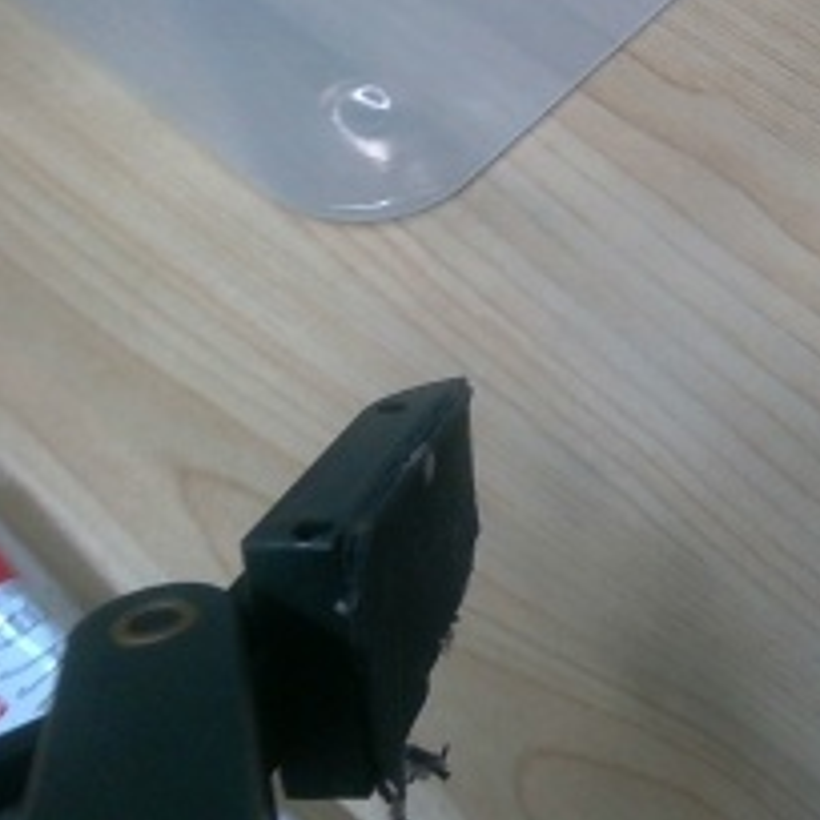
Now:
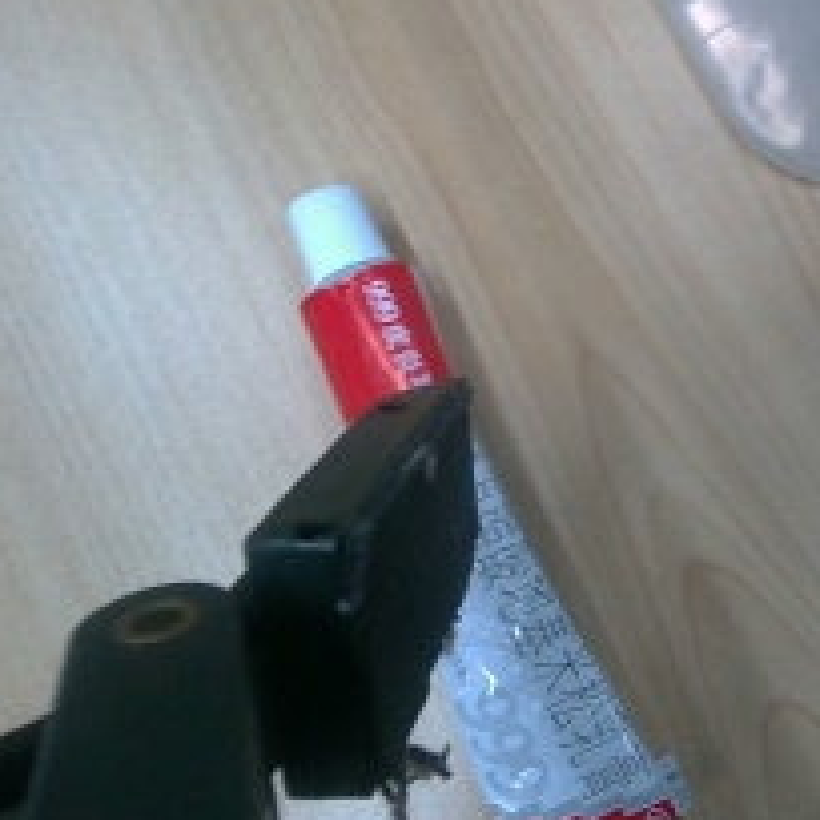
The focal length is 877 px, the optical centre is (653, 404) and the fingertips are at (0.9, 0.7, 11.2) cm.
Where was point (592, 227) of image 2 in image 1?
[155, 347]
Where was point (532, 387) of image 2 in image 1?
[132, 533]
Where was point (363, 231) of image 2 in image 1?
out of view
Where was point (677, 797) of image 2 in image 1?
out of view
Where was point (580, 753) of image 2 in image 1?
out of view
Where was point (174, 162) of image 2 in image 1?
out of view
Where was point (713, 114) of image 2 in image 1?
[255, 197]
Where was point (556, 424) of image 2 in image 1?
[171, 561]
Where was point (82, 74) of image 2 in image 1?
out of view
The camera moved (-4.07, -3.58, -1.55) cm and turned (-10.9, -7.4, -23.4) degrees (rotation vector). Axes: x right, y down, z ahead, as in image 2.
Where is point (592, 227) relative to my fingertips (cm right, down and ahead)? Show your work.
In image 1: (155, 347)
Lens distortion: small
Without the rotation = (155, 347) rotated by (10.9, 7.4, 23.4) degrees = (367, 16)
Shift in x = 367 − 592 = -225 px
Pixels from centre = 367 − 653 = -286 px
Depth = (focal length × move right − pixels from centre × move ahead) / shift = (877 × (-4.07) − (-286) × (-1.55)) / (-225) = (-3569.39 − 443.3) / (-225) = -4012.69 / (-225) = 17.8 cm
Right of the camera = (x − centre x) × depth / focal length = (592 − 653) × 17.8 / 877 = -1.2 cm
Down from the camera = (y − centre y) × depth / focal length = (227 − 404) × 17.8 / 877 = -3.6 cm
Offset = (right, down, depth) − fingertips = (-1.2, -3.6, 17.8) − (0.9, 0.7, 11.2) = (-2.1, -4.3, 6.6) cm
Would the fingertips close on that exact spot? no
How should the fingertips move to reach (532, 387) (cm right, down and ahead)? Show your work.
In image 1: (132, 533)
Lens distortion: small
Without the rotation = (132, 533) rotated by (10.9, 7.4, 23.4) degrees = (293, 183)
Shift in x = 293 − 532 = -239 px
Pixels from centre = 293 − 653 = -360 px
Depth = (focal length × move right − pixels from centre × move ahead) / shift = (877 × (-4.07) − (-360) × (-1.55)) / (-239) = (-3569.39 − 558) / (-239) = -4127.39 / (-239) = 17.3 cm
Right of the camera = (x − centre x) × depth / focal length = (532 − 653) × 17.3 / 877 = -2.4 cm
Down from the camera = (y − centre y) × depth / focal length = (387 − 404) × 17.3 / 877 = -0.3 cm
Offset = (right, down, depth) − fingertips = (-2.4, -0.3, 17.3) − (0.9, 0.7, 11.2) = (-3.3, -1.0, 6.1) cm
Would the fingertips close on that exact spot? no
